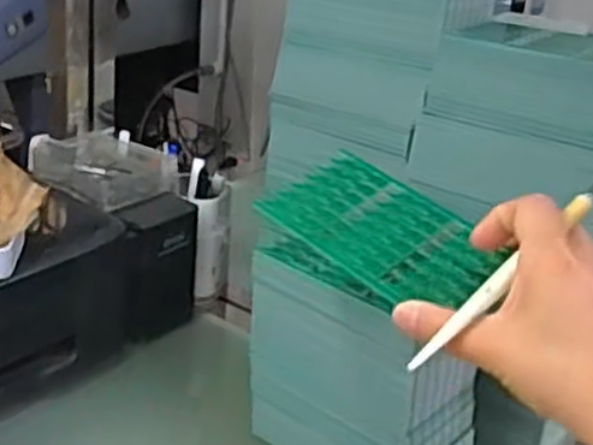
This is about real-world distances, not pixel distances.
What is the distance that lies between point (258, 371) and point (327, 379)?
0.063 m

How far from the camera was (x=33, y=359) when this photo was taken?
2.076 ft

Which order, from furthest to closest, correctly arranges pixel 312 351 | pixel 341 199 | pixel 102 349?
pixel 102 349, pixel 312 351, pixel 341 199

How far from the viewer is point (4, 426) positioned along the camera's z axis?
617mm

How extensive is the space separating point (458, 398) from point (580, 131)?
0.644 ft

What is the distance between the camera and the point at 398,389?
21.95 inches

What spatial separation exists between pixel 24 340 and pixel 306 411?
21.0 centimetres

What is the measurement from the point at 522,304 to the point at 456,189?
0.215m

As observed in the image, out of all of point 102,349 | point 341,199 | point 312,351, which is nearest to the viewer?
point 341,199

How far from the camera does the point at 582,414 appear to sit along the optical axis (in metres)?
0.387

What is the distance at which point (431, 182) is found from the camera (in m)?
0.633

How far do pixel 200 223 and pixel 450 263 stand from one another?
12.97 inches

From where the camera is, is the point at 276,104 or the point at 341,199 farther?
the point at 276,104

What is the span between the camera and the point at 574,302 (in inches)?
15.85

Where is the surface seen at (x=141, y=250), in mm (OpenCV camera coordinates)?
(-131, 24, 704)

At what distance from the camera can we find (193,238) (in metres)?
0.758

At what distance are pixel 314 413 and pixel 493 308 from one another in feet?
0.714

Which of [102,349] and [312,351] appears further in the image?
[102,349]

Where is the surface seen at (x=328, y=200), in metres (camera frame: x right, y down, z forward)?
(0.017, -0.014, 0.518)

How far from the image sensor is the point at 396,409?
0.563 m

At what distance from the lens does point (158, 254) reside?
0.720 m

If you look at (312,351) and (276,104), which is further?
(276,104)

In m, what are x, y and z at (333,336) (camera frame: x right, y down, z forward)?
(0.021, 0.072, 0.572)
